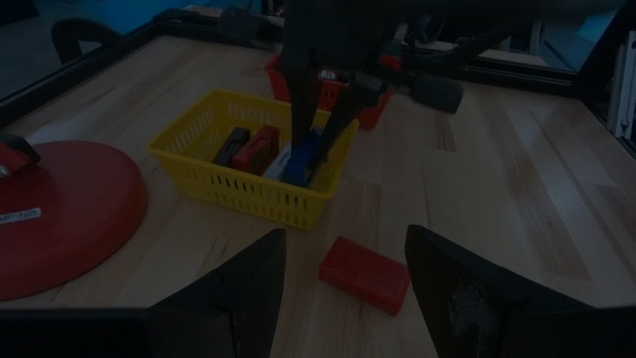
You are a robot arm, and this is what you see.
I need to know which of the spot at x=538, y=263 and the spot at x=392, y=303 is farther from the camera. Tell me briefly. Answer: Farther: the spot at x=538, y=263
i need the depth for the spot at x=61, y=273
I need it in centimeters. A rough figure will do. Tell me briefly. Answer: Around 22 centimeters.
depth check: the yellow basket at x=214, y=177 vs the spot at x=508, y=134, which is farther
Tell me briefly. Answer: That would be the spot at x=508, y=134.
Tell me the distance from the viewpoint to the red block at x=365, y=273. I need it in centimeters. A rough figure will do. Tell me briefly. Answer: The depth is 23 centimeters.
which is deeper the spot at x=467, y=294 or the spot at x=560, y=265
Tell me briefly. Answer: The spot at x=560, y=265 is further away.
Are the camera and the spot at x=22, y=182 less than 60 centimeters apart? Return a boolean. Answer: True
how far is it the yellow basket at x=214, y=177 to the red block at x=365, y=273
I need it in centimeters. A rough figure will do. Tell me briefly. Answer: It's about 13 centimeters.
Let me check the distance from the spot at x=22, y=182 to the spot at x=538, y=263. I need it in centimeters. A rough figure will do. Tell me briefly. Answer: Estimated: 42 centimeters.
